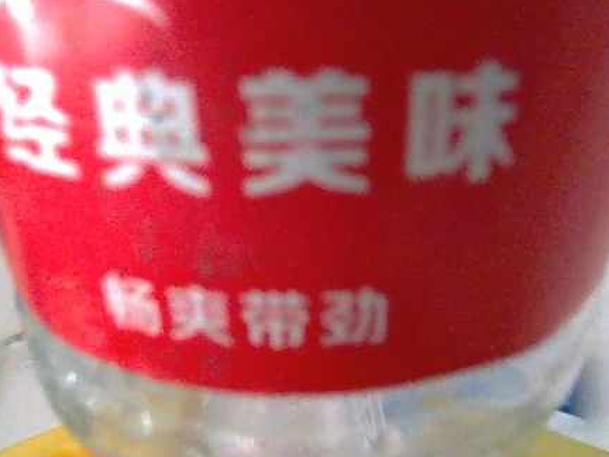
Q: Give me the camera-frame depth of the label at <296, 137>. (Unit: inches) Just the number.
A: 1.8
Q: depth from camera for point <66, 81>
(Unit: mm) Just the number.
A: 48
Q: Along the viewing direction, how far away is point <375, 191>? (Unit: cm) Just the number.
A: 4.9
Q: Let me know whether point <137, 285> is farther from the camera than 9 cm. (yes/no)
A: no
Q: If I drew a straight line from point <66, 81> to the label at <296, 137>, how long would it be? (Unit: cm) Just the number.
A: 2.1
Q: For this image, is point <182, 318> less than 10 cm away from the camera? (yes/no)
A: yes
